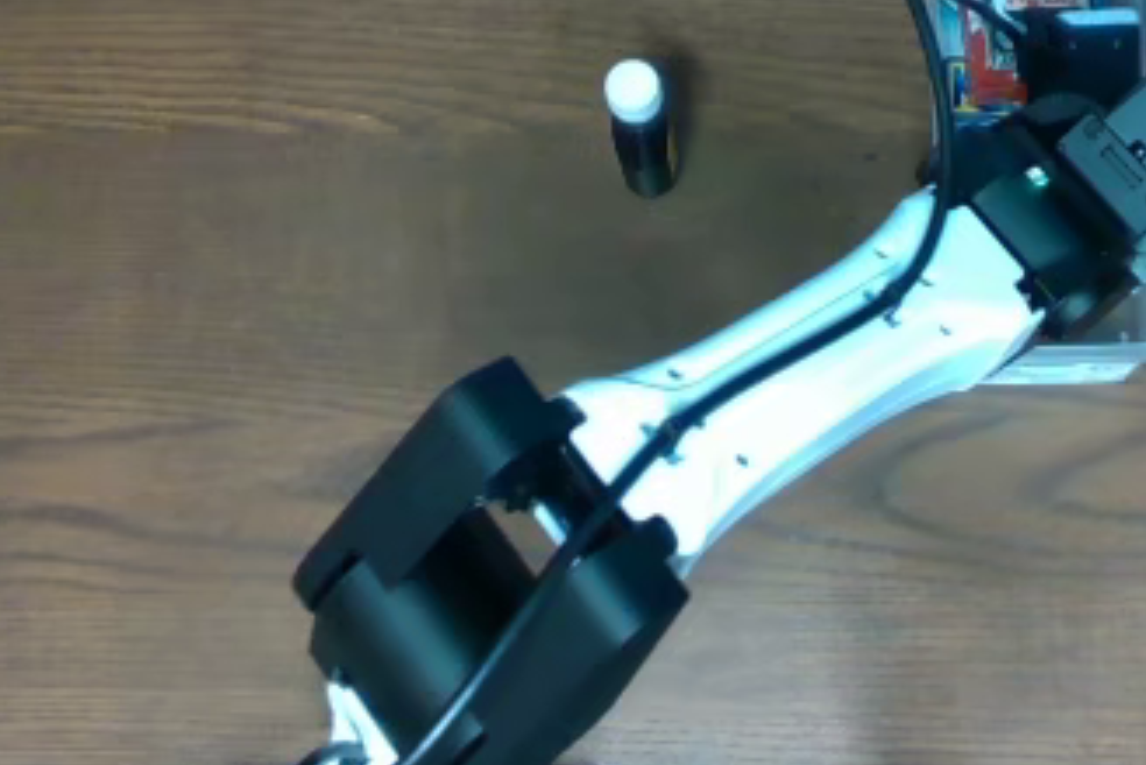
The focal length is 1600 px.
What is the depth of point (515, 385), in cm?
46.3
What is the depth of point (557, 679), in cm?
44.3
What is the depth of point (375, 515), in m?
0.47
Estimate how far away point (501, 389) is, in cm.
46.1
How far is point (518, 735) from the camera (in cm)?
45.2
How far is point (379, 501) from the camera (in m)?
0.47
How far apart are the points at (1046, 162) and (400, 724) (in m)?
0.29
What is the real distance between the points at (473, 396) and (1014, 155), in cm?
22.7
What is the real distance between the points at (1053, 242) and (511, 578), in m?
0.22
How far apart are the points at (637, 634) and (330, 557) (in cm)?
10.9
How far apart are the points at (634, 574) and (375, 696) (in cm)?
10.3
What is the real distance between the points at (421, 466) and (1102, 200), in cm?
28.9
